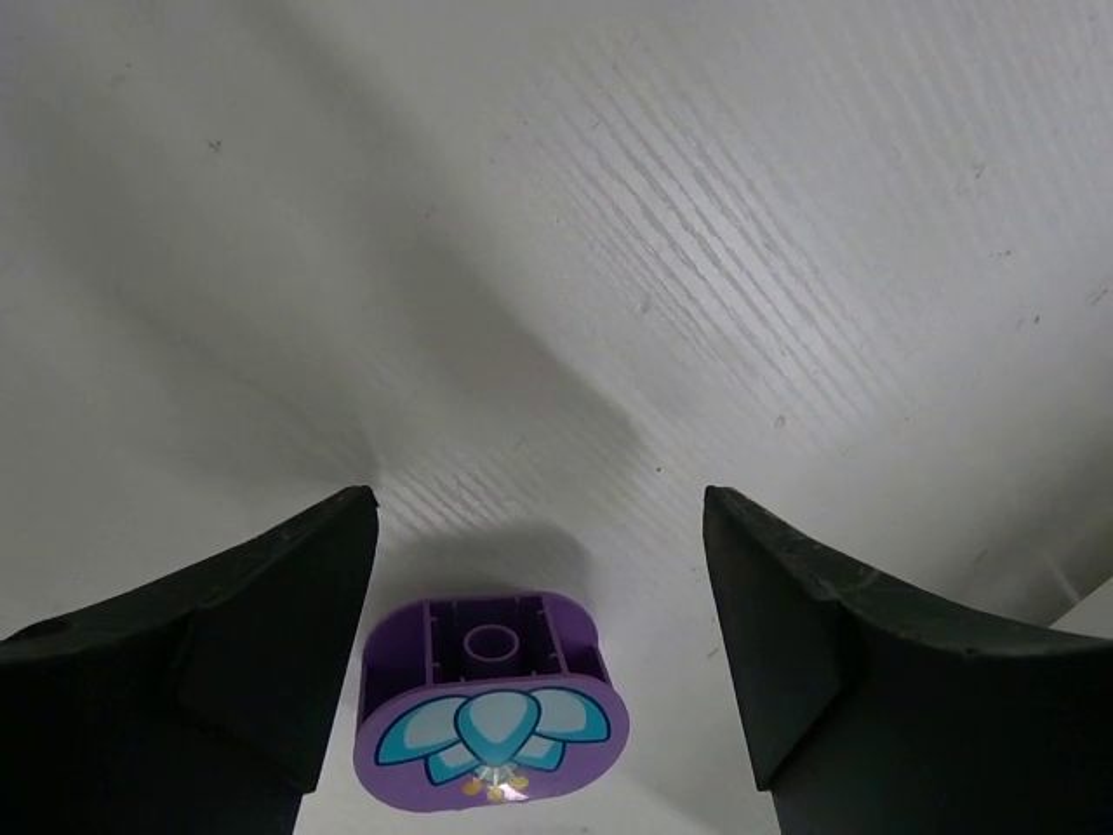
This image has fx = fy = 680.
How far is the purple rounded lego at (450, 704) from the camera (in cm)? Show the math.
Physical span ≈ 5.7 cm
Edge pixels: (360, 710), (615, 694)
Span in the image = √((615 - 360)² + (710 - 694)²) = 256 px
Depth = focal length · physical span / span in the image = 680 · 5.7 / 256 = 15.1 cm
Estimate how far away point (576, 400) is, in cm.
15.9
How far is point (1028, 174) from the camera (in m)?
0.159
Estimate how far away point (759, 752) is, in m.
0.109
